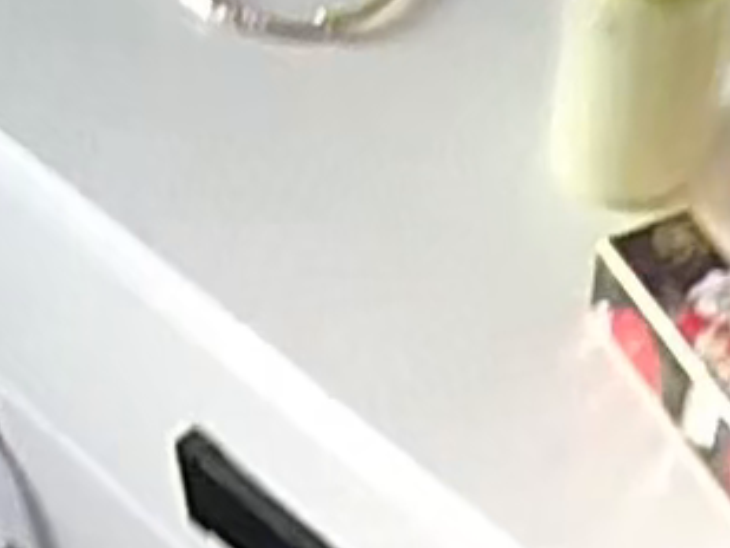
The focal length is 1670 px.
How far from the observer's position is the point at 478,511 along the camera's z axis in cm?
32.8

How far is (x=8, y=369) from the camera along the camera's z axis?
532 millimetres

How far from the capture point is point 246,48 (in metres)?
0.41

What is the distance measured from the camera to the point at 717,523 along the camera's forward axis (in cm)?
32.3

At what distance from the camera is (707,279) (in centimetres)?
33.5

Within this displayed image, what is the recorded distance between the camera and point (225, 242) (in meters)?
0.38

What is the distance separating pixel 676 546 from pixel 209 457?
0.15 meters

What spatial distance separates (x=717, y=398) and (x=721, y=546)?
29 mm

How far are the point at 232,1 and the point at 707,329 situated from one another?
0.16 metres

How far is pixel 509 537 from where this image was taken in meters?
0.33

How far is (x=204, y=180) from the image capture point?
15.09 inches

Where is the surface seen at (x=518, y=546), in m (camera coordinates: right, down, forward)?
(0.030, 0.053, 0.324)

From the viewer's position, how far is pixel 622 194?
0.37m

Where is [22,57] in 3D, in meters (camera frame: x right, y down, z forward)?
(-0.081, -0.051, 0.399)

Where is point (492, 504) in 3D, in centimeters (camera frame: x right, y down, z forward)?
(2.5, 4.6, 33.0)
